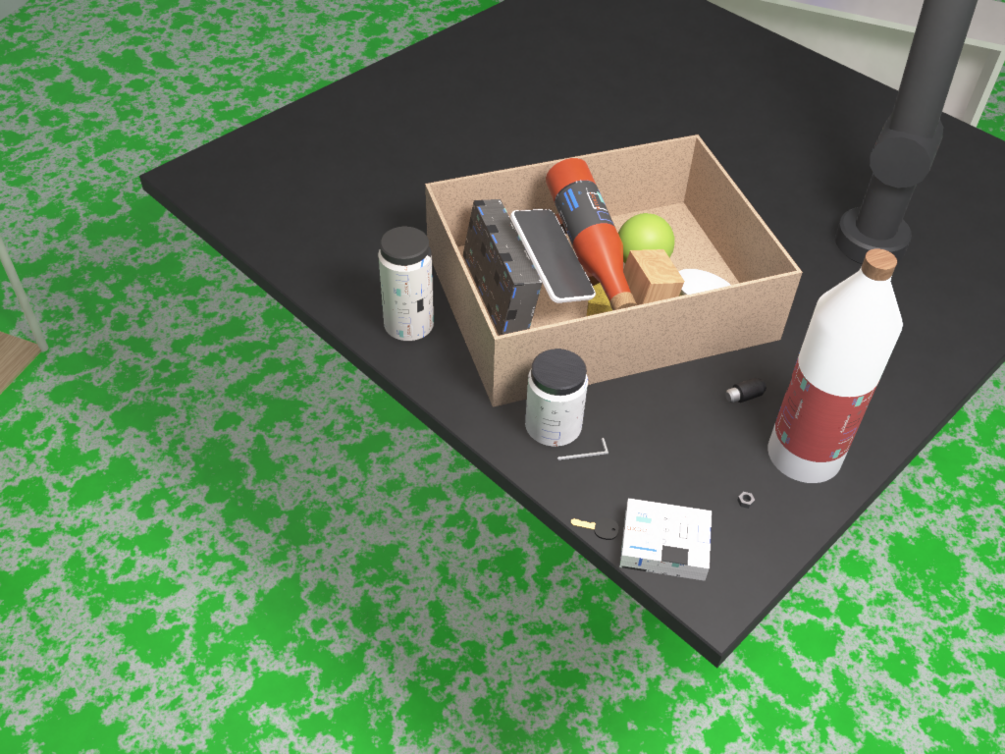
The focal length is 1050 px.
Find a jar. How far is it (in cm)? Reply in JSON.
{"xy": [555, 397], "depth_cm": 118.8}
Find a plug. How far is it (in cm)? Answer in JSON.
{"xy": [746, 391], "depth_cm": 129.5}
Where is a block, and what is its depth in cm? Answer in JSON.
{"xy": [652, 276], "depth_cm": 130.8}
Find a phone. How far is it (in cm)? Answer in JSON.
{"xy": [553, 255], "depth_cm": 133.0}
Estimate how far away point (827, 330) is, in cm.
107.0
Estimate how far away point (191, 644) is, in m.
2.025
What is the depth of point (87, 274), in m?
2.709
